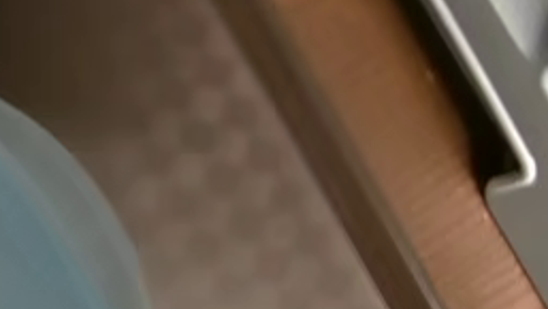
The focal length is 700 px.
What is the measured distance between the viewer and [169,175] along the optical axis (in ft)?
0.805

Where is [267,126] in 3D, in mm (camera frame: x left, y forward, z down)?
(3, 257, -10)

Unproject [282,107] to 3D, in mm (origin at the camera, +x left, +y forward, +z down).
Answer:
(-2, 259, -17)

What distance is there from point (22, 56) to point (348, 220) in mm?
132

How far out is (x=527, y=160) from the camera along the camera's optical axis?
0.817ft

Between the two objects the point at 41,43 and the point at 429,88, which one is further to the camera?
the point at 429,88

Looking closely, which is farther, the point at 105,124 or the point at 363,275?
the point at 363,275

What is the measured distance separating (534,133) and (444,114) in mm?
46

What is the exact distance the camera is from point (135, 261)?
0.238 metres

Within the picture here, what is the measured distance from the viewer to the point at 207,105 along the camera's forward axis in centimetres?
25.2

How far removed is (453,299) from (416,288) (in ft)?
0.068

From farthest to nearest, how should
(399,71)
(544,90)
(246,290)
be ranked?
(399,71) > (246,290) > (544,90)

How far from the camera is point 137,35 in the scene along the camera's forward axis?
0.246 m

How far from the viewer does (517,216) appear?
0.890 feet

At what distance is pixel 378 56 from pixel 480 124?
1.90 inches

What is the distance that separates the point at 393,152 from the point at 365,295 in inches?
2.14

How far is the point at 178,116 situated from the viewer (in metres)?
0.248

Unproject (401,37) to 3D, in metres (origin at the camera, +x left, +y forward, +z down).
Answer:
(-0.048, 0.281, -0.046)

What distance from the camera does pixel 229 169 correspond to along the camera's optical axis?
9.92 inches

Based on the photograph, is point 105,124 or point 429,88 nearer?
point 105,124

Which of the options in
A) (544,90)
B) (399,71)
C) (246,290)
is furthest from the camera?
(399,71)

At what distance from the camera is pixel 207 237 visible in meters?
0.247
